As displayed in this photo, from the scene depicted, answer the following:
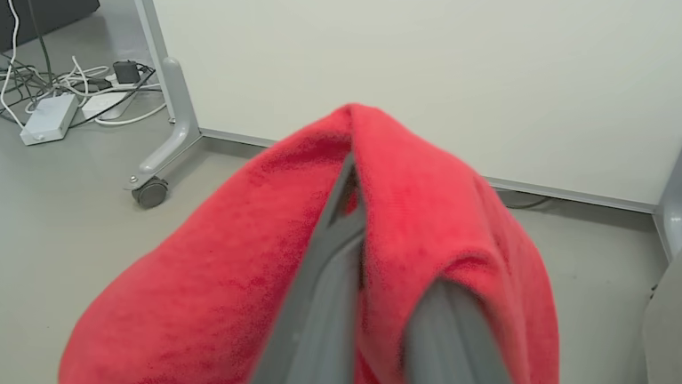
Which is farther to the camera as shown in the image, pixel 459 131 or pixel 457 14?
pixel 459 131

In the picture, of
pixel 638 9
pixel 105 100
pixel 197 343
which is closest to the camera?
pixel 197 343

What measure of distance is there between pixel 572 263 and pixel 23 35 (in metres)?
2.003

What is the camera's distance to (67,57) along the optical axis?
1611 millimetres

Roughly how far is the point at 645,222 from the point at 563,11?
46.7cm

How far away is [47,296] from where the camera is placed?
0.781 m

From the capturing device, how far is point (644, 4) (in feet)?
1.698

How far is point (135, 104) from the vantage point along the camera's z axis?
128.5 cm

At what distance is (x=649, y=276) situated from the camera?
69.1 centimetres

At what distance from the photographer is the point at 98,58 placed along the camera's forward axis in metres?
1.583

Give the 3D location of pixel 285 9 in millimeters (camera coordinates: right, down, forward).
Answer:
(-97, -317, 730)

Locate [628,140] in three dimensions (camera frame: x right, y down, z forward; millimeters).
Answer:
(461, -79, 647)

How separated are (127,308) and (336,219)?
6.0 centimetres

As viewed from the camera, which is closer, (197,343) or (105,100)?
(197,343)

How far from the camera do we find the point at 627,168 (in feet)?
2.229

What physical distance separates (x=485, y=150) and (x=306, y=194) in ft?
2.364

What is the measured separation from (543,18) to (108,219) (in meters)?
0.879

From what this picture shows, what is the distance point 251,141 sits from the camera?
0.969 metres

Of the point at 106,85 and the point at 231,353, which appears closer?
the point at 231,353

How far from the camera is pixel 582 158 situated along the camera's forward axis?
0.698 metres

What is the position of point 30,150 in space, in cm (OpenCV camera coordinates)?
(-77.3, -10.5, 113.3)

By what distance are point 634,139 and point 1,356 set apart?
40.31 inches

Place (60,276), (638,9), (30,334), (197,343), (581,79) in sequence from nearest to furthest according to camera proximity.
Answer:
(197,343)
(638,9)
(581,79)
(30,334)
(60,276)
